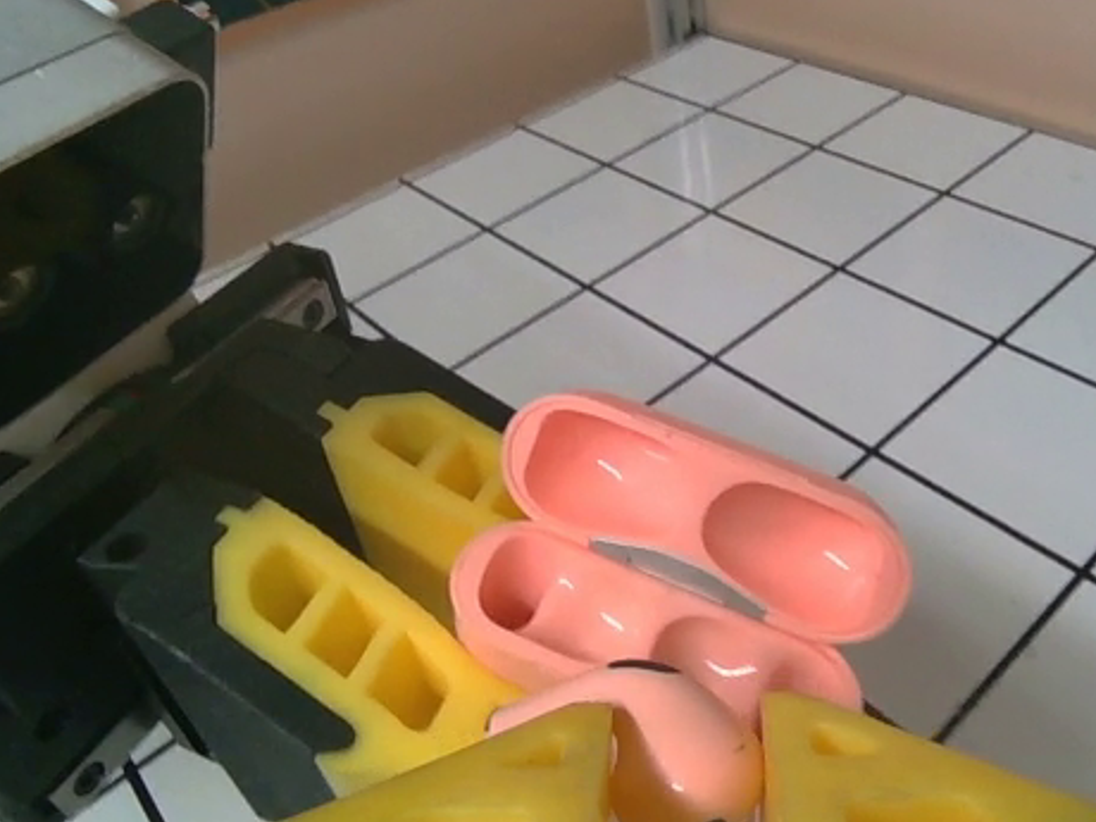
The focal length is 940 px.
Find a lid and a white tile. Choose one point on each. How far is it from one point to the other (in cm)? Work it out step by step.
Lid: at (613, 475), depth ≈ 13.8 cm
White tile: at (1042, 451), depth ≈ 40.6 cm
Offset across the image ≈ 17.2 cm
Depth offset = 40.6 - 13.8 = 26.8 cm
Straight-line distance = √(offset across the image² + depth offset²) = √(17.2² + 26.8²) = 31.8 cm
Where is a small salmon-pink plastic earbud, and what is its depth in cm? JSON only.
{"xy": [689, 768], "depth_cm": 8.3}
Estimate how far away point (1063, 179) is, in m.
0.564
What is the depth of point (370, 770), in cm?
12.1
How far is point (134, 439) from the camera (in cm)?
14.4
